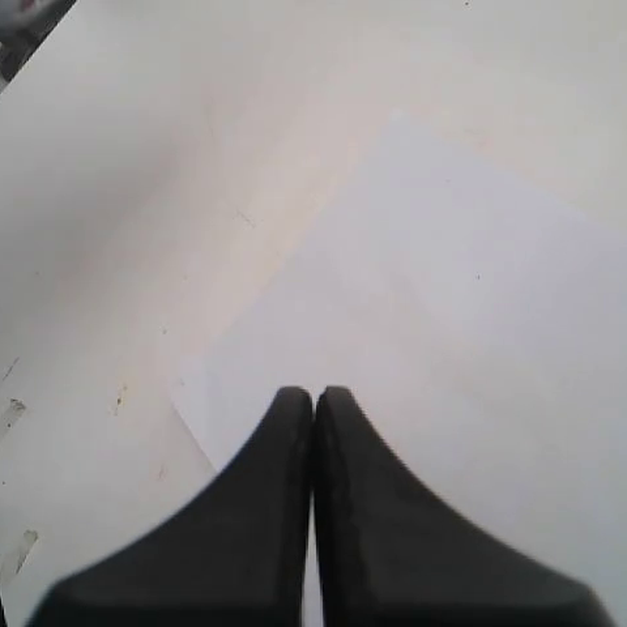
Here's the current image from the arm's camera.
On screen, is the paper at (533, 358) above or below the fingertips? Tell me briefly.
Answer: In the image, the paper at (533, 358) is above the fingertips.
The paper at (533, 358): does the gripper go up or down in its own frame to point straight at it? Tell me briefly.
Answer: The gripper should go down.
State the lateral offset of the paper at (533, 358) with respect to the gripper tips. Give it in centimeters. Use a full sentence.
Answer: The left-right offset of the paper at (533, 358) with respect to the end effector is 10.7 centimeters to the right.
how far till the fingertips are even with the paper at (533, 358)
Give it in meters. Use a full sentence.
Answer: The approach-axis offset between the TCP and the paper at (533, 358) is 0.170 meters.
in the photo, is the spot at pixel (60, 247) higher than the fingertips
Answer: Yes.
